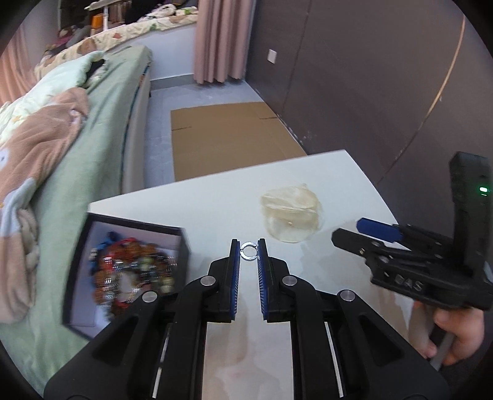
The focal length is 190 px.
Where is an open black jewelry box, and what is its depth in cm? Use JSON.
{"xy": [129, 271], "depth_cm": 14.3}
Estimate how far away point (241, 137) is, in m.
1.007
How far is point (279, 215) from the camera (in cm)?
21.7
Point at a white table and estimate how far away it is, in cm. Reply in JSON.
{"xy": [216, 197], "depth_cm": 23.7}
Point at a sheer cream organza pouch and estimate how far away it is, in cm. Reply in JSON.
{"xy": [291, 212], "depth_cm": 21.1}
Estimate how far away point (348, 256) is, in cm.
20.8
